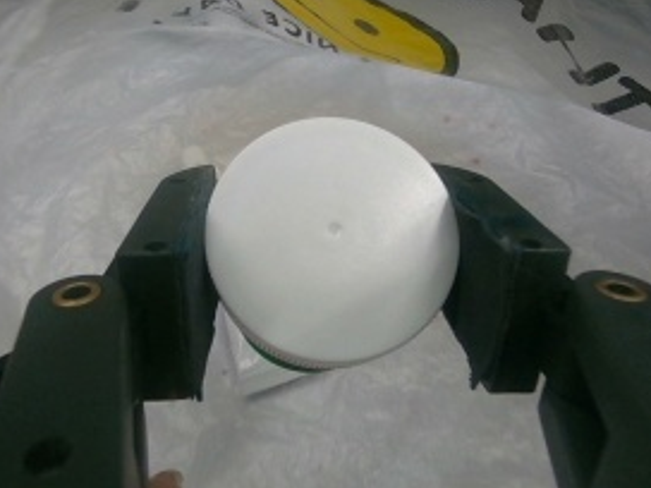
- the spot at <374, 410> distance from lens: 19.5 cm
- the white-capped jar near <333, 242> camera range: 7.3 cm
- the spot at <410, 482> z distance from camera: 18.0 cm
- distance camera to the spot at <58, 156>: 26.4 cm
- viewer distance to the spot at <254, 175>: 7.6 cm
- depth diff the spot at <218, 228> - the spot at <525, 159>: -21.7 cm
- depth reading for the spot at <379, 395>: 19.9 cm
